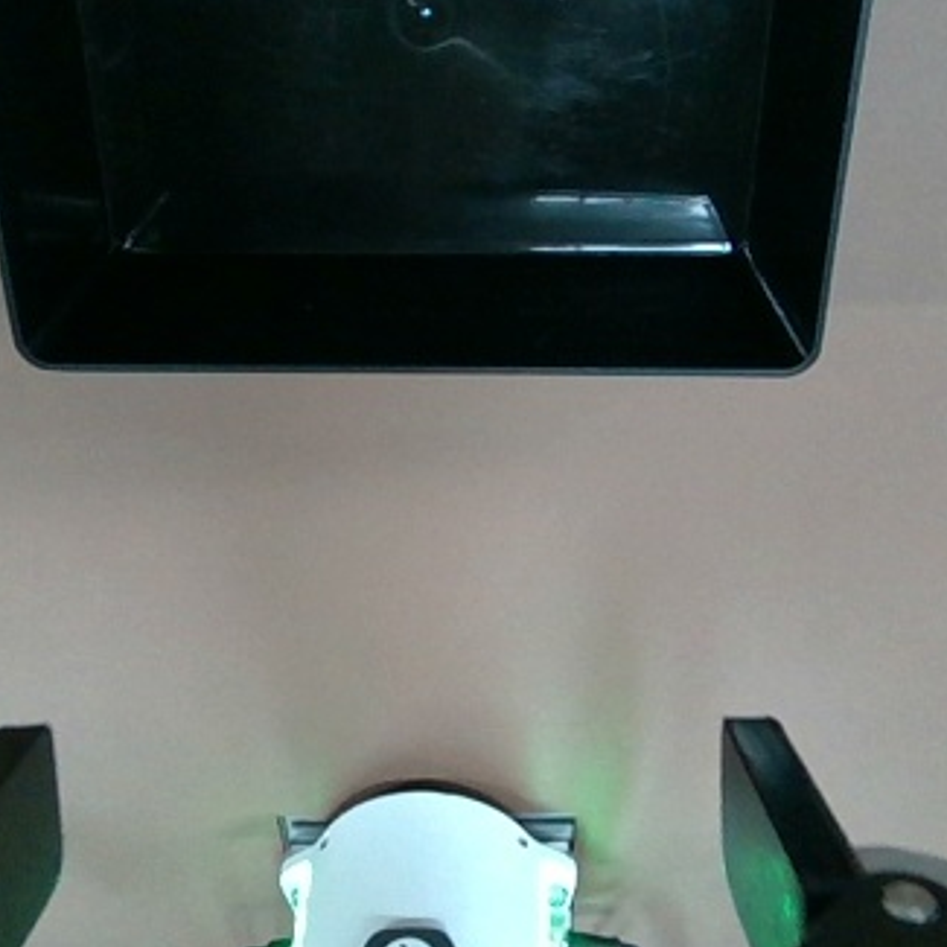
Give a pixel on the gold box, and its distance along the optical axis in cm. Not in the image.
